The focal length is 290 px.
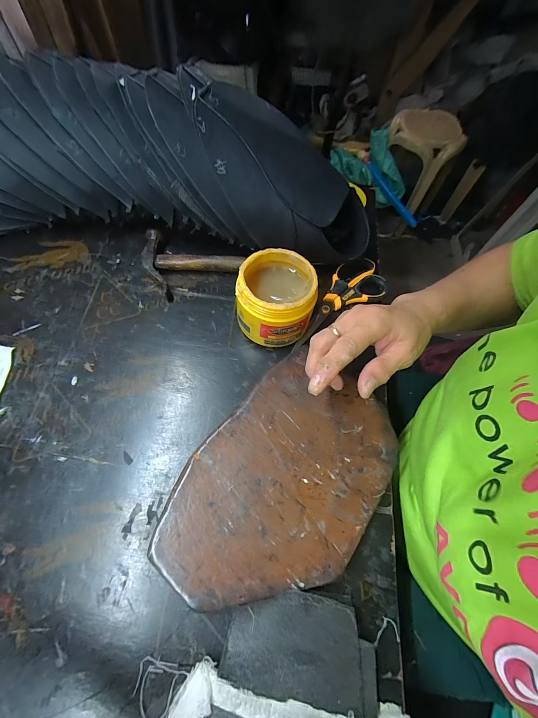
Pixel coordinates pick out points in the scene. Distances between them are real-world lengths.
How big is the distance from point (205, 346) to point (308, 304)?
14.7 cm

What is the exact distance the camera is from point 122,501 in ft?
0.981

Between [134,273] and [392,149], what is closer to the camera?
[134,273]

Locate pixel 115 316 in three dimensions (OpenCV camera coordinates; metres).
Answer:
(-0.206, -0.056, 0.395)

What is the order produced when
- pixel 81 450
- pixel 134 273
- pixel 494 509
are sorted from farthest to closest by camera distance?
pixel 134 273 > pixel 81 450 > pixel 494 509

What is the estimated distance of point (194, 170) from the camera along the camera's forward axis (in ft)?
1.120

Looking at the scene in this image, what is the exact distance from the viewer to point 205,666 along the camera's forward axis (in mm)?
235

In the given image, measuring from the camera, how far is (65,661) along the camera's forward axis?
0.243 metres

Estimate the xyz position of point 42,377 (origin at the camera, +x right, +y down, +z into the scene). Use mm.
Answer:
(-271, 22, 353)

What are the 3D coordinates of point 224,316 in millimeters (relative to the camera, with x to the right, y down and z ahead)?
(-61, -58, 405)

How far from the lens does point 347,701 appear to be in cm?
22.5

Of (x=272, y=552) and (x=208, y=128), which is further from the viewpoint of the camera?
(x=208, y=128)

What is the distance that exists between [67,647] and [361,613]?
255mm

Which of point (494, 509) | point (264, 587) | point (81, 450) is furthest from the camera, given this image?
point (81, 450)

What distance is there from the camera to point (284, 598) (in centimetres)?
25.1

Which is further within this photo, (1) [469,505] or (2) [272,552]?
(2) [272,552]

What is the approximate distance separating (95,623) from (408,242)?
167.0 centimetres

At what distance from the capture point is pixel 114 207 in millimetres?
410

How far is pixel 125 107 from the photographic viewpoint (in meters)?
0.335

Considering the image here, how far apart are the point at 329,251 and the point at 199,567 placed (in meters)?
0.382

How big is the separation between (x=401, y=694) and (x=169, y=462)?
11.25 inches

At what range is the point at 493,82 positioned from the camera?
1.133 metres

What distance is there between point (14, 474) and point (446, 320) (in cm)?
47.2
